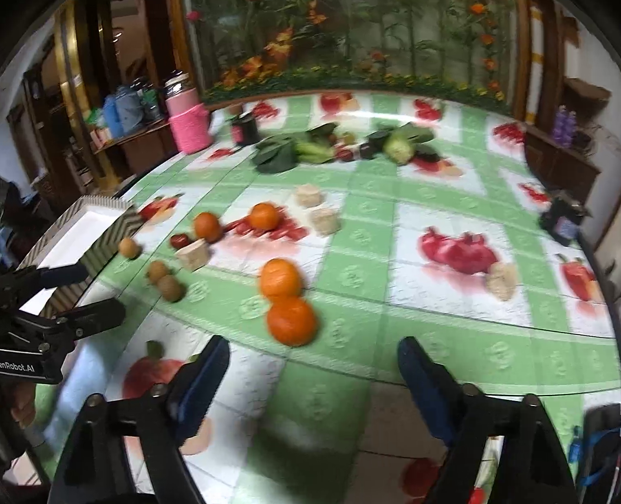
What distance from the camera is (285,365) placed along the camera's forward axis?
0.151 meters

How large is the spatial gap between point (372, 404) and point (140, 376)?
17.1 cm

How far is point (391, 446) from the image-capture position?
4.14 inches

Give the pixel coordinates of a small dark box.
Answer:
[562,218]

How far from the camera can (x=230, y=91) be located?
1166 millimetres

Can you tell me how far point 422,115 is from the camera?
43.7 centimetres

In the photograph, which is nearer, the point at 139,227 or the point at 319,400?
the point at 319,400

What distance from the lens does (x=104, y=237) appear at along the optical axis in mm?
238

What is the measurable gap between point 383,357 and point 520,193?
36.5cm

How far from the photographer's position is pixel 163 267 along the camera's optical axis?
0.686 feet

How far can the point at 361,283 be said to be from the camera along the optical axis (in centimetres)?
19.6

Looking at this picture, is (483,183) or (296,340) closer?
(296,340)

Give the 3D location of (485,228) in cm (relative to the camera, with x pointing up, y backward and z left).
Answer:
(3.1, -23.4, -19.7)

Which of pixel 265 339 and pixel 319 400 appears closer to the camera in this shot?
pixel 319 400

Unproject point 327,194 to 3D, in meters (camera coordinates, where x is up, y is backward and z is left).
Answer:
(0.069, -0.293, -0.020)

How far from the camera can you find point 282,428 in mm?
120

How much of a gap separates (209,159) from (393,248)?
0.394 m

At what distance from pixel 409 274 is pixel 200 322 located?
176 mm
